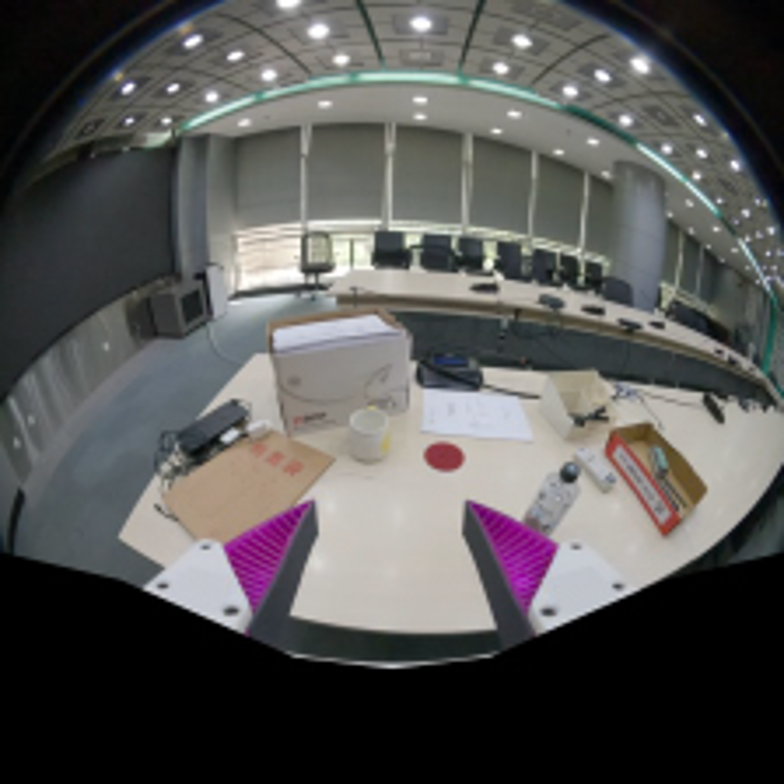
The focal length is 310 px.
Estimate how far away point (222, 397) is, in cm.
83.6
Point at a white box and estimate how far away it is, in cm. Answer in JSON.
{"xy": [337, 365], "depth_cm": 64.8}
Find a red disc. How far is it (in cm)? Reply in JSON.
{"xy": [442, 449], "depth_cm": 69.2}
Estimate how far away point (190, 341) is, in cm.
318.8
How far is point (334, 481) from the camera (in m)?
0.600
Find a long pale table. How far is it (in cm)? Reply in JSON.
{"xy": [386, 526], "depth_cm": 51.2}
